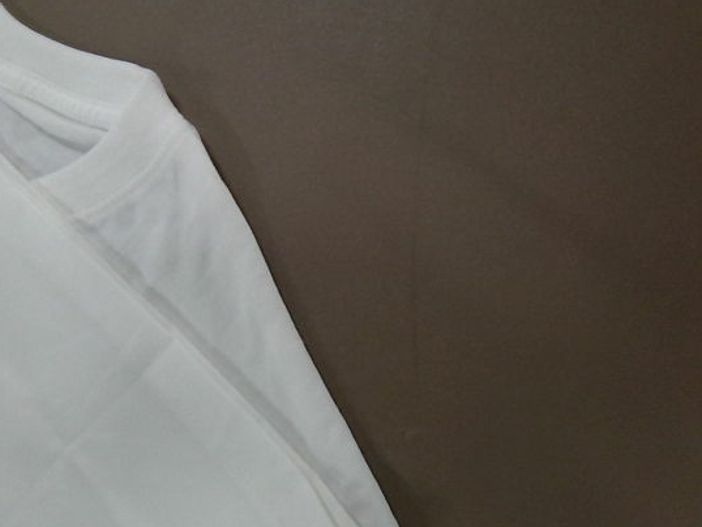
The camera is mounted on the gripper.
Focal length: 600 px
Between point (x=611, y=175) and point (x=90, y=295), what's closest to the camera?
=> Point (x=611, y=175).
Q: distance between point (x=611, y=175) and point (x=654, y=423)?
=> Around 7.6 cm.
Estimate how far from the lens point (x=628, y=508) is.
=> Around 18.5 cm.
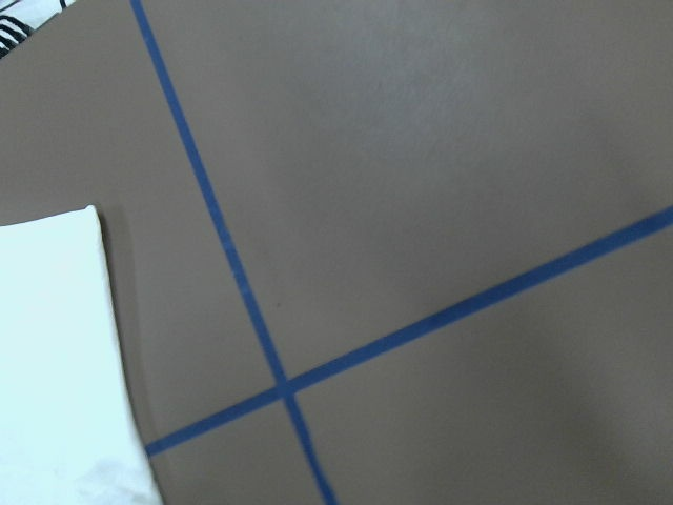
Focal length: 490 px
Between point (x=326, y=486) and point (x=131, y=124), what's closest to the camera?
=> Point (x=326, y=486).
Q: distance between point (x=280, y=47) and point (x=314, y=276)?
=> Around 17.8 cm.
Estimate how far from the lens point (x=314, y=276) is.
=> Around 34.8 cm.
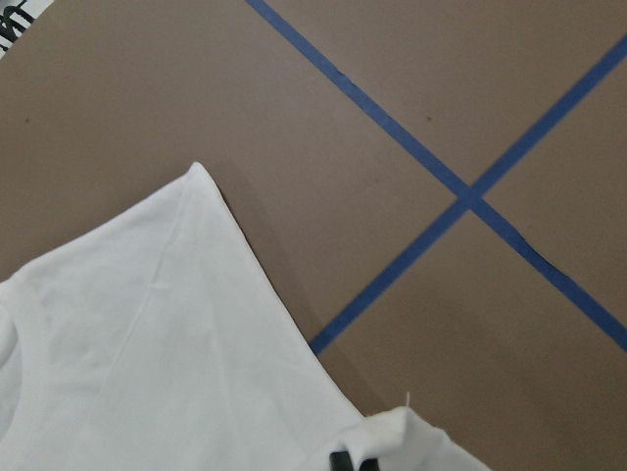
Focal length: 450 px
Between point (x=52, y=286) and point (x=584, y=259), what's closest to the camera?
=> Point (x=584, y=259).
Q: distance between point (x=131, y=367) and point (x=52, y=286)?
=> Around 10.1 cm.
Estimate how far from the lens point (x=276, y=144) is.
=> Around 33.9 cm.
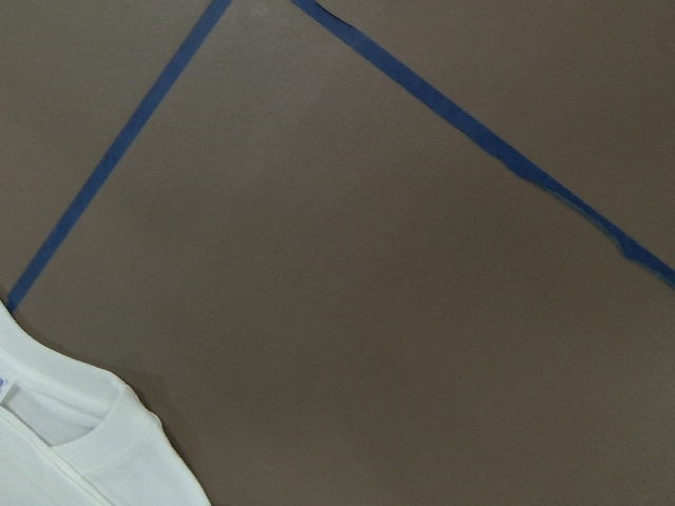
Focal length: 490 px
Between point (x=584, y=106) and point (x=112, y=245), what's closest to the camera?
=> Point (x=584, y=106).
Q: distance between point (x=541, y=149) and point (x=584, y=106)?
=> Around 2.9 cm.
Estimate how far from the lens point (x=39, y=442) is.
=> Around 30.0 cm.
